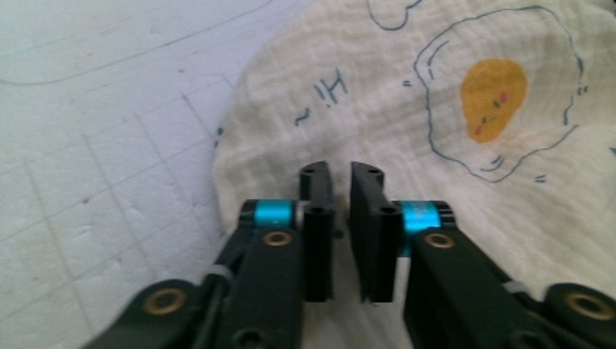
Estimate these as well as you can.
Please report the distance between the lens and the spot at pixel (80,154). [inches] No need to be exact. 4 inches
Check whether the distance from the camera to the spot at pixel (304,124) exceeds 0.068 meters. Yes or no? Yes
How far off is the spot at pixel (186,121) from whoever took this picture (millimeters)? 126 millimeters
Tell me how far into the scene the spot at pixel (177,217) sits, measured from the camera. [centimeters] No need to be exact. 11 centimeters
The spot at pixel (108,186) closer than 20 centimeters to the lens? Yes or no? Yes
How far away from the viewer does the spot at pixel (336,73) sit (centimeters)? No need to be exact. 13 centimeters
